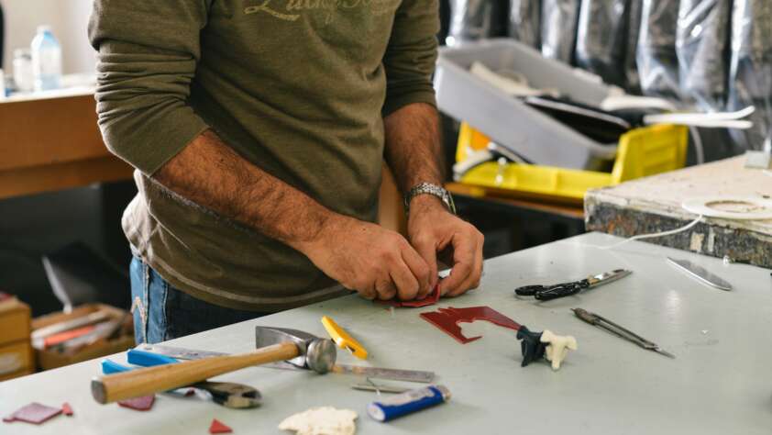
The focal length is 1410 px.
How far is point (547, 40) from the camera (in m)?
3.285
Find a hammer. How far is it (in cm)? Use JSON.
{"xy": [217, 365], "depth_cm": 140.1}
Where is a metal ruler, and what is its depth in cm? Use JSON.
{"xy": [337, 369], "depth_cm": 147.6}
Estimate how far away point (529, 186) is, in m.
2.749
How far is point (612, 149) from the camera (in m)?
2.649
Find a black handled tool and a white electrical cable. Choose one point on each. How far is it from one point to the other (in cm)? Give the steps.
Black handled tool: pixel (570, 286), depth ~ 170.5 cm
White electrical cable: pixel (654, 234), depth ~ 192.2 cm
Difference across the image ~ 15.5 cm
Depth difference = 192.2 - 170.5 = 21.7 cm
Straight-line distance = sqrt(difference across the image**2 + depth difference**2) = sqrt(15.5**2 + 21.7**2) = 26.7 cm
